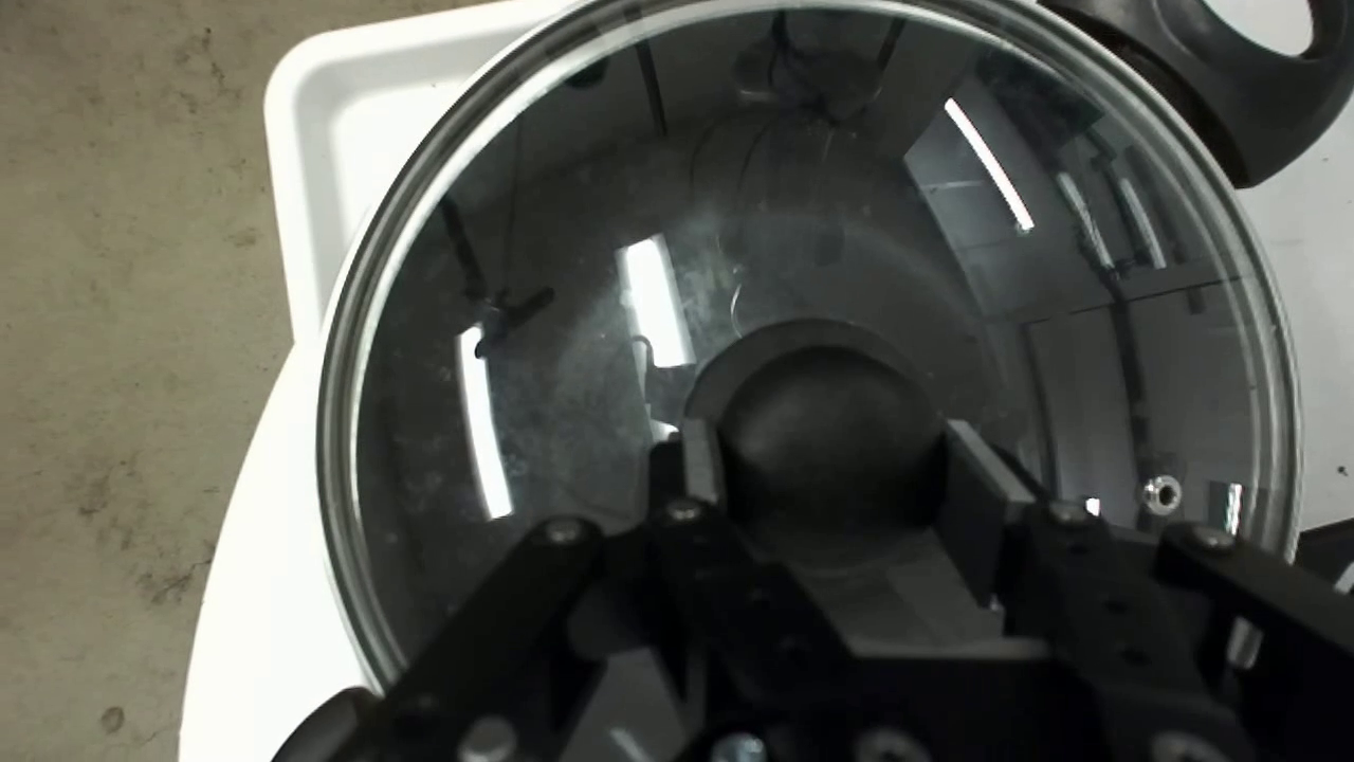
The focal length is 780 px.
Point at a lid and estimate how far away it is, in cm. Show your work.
Position in the image: (716, 170)
Edge pixels: (326, 367), (1244, 227)
Apparent size = √((1244 - 326)² + (367 - 227)²) = 929 px
Real size ≈ 23.9 cm
Depth = focal length · real size / apparent size = 780 · 23.9 / 929 = 20.1 cm
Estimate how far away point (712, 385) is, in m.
0.173
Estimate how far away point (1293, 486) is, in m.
0.196
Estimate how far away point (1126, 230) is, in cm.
20.6
